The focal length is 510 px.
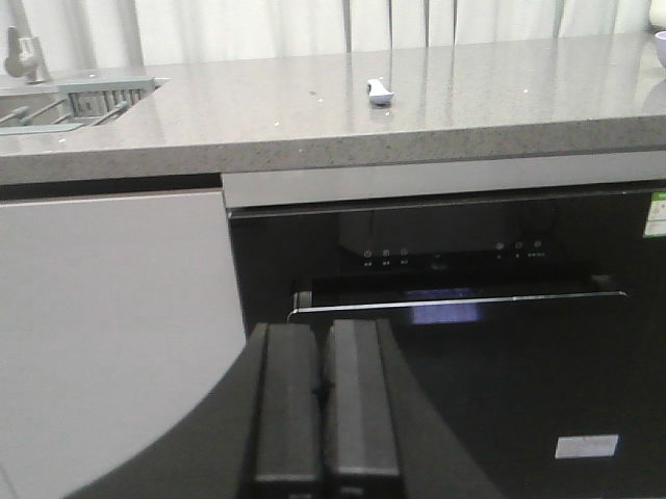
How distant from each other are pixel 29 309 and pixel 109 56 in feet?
2.379

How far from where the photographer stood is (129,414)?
83.2 centimetres

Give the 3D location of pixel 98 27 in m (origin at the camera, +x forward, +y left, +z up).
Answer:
(1.206, 0.516, 0.465)

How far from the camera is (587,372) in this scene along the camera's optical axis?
791 millimetres

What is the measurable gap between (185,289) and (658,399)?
0.761 meters

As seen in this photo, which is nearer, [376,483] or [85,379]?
[376,483]

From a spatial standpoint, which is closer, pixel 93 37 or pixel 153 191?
pixel 153 191

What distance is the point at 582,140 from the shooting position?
63.0 centimetres

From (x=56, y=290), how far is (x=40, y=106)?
0.516 m

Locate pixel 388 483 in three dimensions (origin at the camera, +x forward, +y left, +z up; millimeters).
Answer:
(70, -9, -35)

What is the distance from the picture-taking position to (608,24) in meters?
1.170

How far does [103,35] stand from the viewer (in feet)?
3.990

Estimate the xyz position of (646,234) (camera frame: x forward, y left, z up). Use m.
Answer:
(0.685, -0.435, -0.011)

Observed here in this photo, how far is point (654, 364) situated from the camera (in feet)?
2.587

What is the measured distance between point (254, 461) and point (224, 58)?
125.1cm

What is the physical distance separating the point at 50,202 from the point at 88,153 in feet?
0.298

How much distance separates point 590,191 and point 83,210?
0.658m

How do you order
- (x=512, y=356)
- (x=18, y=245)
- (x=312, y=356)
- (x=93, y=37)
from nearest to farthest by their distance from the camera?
(x=312, y=356) → (x=18, y=245) → (x=512, y=356) → (x=93, y=37)

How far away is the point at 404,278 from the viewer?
0.717 m

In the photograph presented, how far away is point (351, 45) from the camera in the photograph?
121.1 cm

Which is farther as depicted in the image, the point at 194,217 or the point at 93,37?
the point at 93,37

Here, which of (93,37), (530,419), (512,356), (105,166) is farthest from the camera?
(93,37)

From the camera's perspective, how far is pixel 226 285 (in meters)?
0.722
